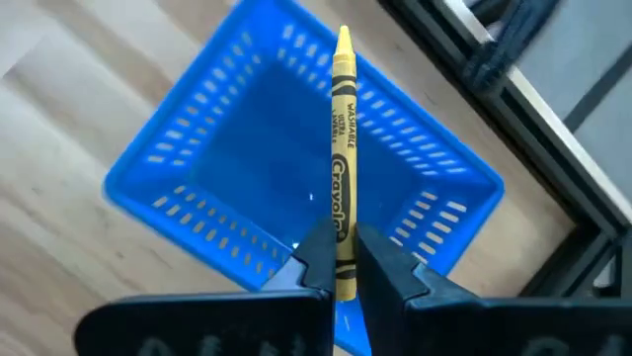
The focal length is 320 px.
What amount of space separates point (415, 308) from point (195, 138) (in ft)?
0.486

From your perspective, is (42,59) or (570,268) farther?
(570,268)

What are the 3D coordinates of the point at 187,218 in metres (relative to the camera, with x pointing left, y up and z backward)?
(0.063, -0.018, -0.150)

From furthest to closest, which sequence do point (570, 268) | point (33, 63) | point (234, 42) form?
point (570, 268)
point (33, 63)
point (234, 42)

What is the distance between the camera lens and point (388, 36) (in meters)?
0.202

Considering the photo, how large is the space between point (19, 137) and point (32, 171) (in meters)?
0.019

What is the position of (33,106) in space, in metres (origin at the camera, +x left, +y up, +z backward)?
(0.157, 0.039, -0.172)

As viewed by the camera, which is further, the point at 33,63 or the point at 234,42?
the point at 33,63

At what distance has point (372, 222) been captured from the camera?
0.669 ft

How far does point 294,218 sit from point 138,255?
9.4cm

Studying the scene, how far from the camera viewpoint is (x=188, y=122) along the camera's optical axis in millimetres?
154

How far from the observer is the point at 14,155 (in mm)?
173

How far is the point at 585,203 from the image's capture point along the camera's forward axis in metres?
0.216

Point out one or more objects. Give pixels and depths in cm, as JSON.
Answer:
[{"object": "yellow Crayola crayon", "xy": [342, 157], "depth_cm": 9.9}]

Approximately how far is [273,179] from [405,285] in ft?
0.455

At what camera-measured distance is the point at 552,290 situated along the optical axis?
22.0 cm

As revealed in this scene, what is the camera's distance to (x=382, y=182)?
203mm

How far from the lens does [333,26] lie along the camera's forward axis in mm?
196
